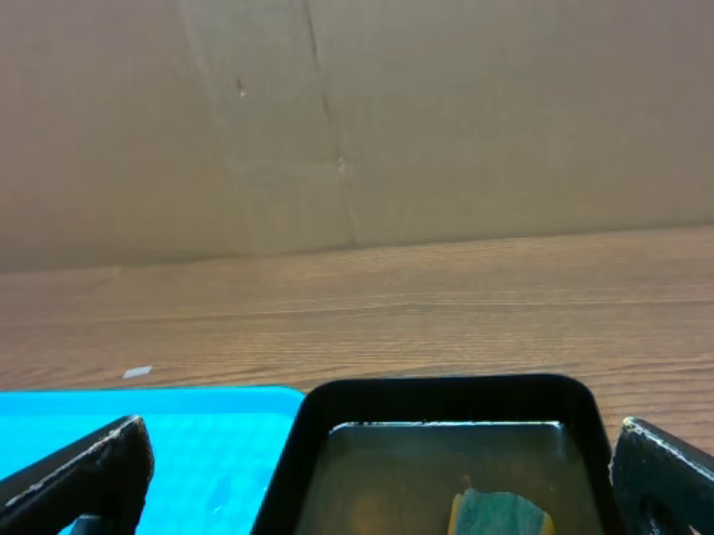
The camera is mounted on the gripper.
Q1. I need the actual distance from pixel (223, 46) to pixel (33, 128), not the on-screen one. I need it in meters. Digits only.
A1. 0.317

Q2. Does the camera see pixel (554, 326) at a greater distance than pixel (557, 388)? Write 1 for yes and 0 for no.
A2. 1

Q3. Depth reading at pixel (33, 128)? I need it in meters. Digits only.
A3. 0.671

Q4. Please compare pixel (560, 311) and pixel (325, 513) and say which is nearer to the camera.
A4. pixel (325, 513)

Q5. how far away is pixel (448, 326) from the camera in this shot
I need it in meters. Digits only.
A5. 0.449

